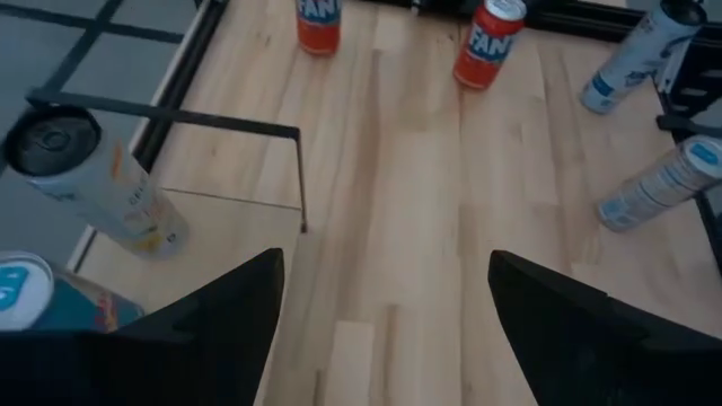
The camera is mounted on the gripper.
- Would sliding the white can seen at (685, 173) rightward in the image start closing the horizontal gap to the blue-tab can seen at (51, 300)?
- no
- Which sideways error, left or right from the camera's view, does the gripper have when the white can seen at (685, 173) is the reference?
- left
